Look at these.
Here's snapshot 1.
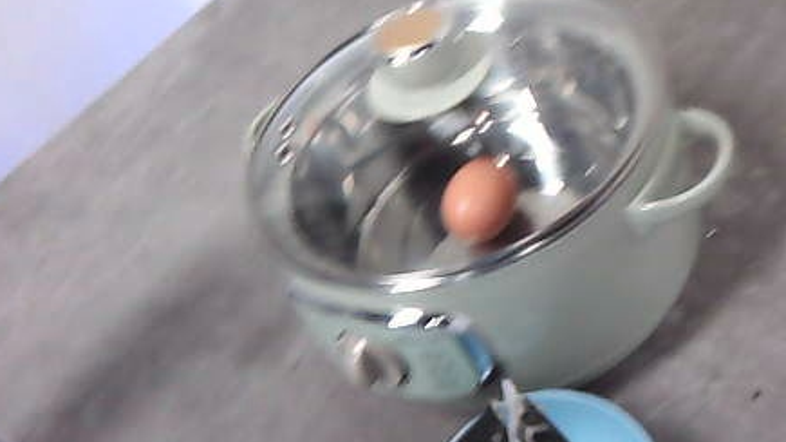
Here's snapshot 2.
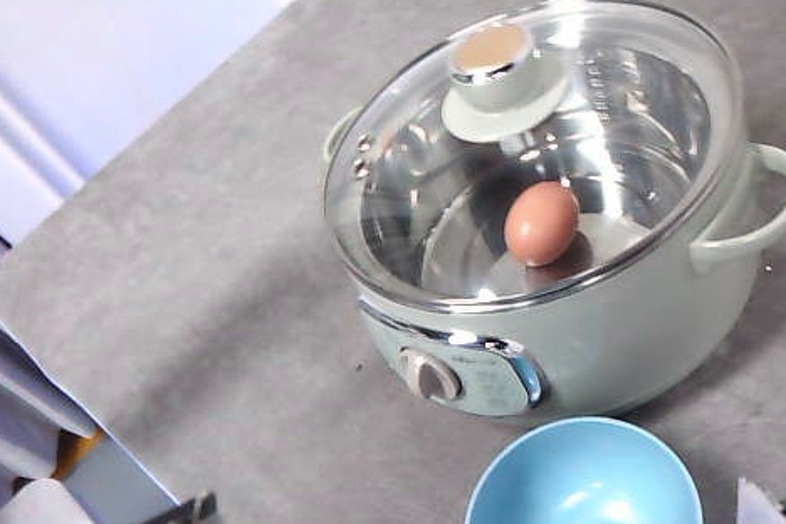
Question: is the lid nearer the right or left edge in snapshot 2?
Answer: Right

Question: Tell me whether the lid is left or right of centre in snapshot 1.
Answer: Right

